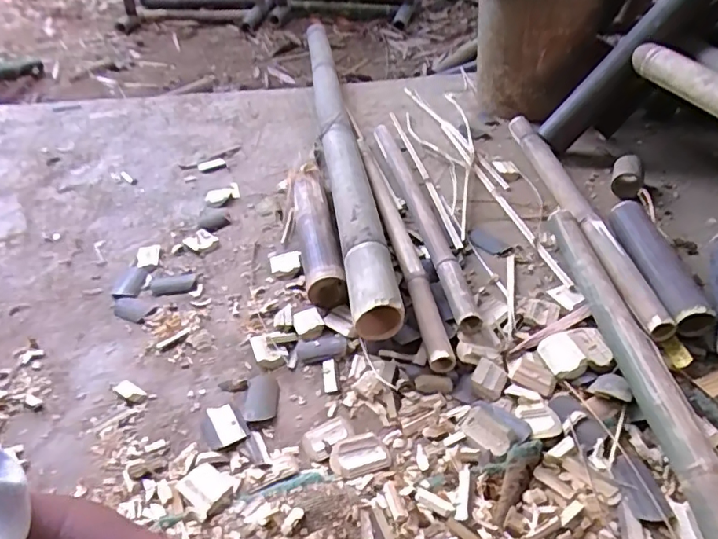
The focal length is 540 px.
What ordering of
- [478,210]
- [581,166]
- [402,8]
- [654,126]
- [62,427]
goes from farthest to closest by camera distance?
[402,8] > [654,126] > [581,166] > [478,210] > [62,427]

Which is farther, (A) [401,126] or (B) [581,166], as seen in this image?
(A) [401,126]

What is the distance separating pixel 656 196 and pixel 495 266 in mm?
365

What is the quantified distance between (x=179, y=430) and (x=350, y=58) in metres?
1.78

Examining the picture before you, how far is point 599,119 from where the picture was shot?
108.2cm

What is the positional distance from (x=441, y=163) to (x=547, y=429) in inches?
24.94

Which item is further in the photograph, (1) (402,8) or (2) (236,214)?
(1) (402,8)

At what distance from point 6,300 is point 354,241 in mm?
549

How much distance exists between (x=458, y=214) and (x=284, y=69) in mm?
1331

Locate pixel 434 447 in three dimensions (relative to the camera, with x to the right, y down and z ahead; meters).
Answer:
(0.086, 0.205, 0.619)

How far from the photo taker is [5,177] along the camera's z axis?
1.12 m

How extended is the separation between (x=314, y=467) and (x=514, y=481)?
0.22 m

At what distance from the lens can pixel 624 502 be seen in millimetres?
549

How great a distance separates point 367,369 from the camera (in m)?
0.70

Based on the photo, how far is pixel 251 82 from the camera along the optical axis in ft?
6.35

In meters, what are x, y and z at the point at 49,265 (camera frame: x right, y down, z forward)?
(-0.524, -0.006, 0.911)

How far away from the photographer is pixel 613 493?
558mm

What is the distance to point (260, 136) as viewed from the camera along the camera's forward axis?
1238 mm

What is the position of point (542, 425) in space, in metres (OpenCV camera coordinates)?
(0.211, 0.179, 0.618)

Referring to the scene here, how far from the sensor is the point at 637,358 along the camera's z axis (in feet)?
2.07

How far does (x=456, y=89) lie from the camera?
139.2cm

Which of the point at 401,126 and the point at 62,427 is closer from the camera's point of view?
the point at 62,427

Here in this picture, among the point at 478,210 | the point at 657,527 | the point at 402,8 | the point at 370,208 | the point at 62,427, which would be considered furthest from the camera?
the point at 402,8
